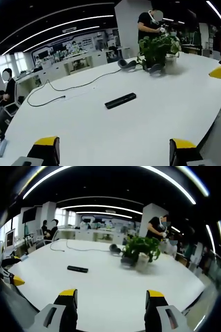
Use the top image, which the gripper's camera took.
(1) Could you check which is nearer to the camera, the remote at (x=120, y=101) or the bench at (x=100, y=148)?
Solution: bench
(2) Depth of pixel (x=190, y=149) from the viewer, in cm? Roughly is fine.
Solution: 6
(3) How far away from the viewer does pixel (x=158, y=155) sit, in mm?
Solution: 195
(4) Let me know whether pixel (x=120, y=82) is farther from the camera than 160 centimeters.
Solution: no
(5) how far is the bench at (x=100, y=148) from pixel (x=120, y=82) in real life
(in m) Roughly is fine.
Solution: 0.46
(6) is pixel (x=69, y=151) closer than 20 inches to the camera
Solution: yes
